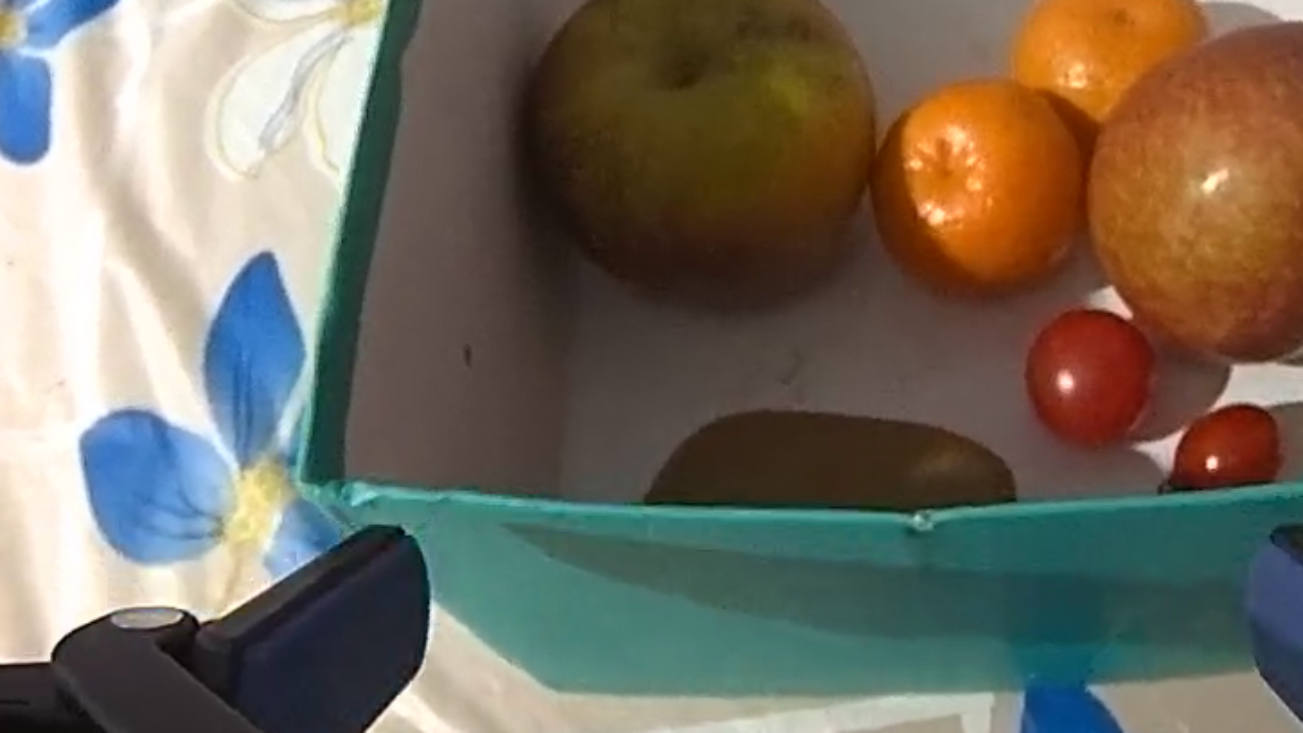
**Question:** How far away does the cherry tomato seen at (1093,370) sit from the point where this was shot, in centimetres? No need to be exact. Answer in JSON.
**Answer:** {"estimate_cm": 25}

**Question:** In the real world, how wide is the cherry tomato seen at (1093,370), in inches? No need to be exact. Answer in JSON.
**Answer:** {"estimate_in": 1}

